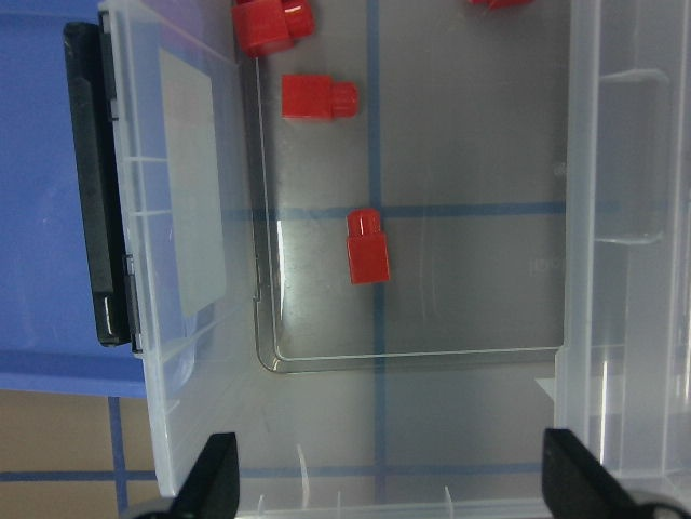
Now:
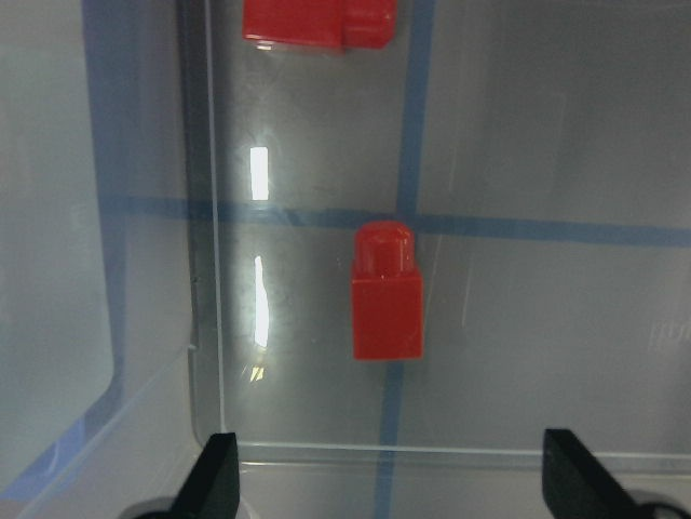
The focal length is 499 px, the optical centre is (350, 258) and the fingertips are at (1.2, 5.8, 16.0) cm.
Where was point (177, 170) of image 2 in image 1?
[246, 192]
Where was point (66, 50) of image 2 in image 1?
[205, 127]
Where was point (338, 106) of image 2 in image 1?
[332, 149]
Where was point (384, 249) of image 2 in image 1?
[362, 220]
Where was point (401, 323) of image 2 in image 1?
[376, 261]
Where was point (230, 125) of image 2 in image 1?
[274, 165]
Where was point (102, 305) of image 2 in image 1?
[221, 247]
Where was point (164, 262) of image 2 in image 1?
[242, 246]
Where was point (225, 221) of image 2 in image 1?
[273, 220]
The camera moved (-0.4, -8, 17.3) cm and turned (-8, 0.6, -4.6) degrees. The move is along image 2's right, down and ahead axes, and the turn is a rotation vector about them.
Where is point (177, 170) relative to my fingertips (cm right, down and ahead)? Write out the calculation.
Same point in image 1: (246, 192)
Lens distortion: small
With the camera's turn undone = (246, 192) rotated by (8, -0.6, 4.6) degrees = (246, 110)
Shift in x = 246 − 177 = 69 px
Pixels from centre = 246 − 350 = -104 px
Depth = (focal length × move right − pixels from centre × move ahead) / shift = (499 × (-0.4) − (-104) × 17.3) / 69 = (-199.6 − (-1799.2)) / 69 = 1599.6 / 69 = 23.2 cm
Right of the camera = (x − centre x) × depth / focal length = (177 − 350) × 23.2 / 499 = -8.0 cm
Down from the camera = (y − centre y) × depth / focal length = (170 − 258) × 23.2 / 499 = -4.1 cm
From the fingertips = (right, down, depth) − fingertips = (-8.0, -4.1, 23.2) − (1.2, 5.8, 16.0) = (-9.2, -9.9, 7.2) cm
Is that point where the fingertips would close? no
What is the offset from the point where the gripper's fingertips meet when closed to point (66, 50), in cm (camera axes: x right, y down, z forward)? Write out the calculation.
Same point in image 1: (205, 127)
Lens distortion: small
With the camera's turn undone = (205, 127) rotated by (8, -0.6, 4.6) degrees = (206, 36)
Shift in x = 206 − 66 = 140 px
Pixels from centre = 206 − 350 = -144 px
Depth = (focal length × move right − pixels from centre × move ahead) / shift = (499 × (-0.4) − (-144) × 17.3) / 140 = (-199.6 − (-2491.2)) / 140 = 2291.6 / 140 = 16.4 cm
Right of the camera = (x − centre x) × depth / focal length = (66 − 350) × 16.4 / 499 = -9.3 cm
Down from the camera = (y − centre y) × depth / focal length = (50 − 258) × 16.4 / 499 = -6.8 cm
From the fingertips = (right, down, depth) − fingertips = (-9.3, -6.8, 16.4) − (1.2, 5.8, 16.0) = (-10.5, -12.6, 0.4) cm
Is that point where the fingertips would close? no
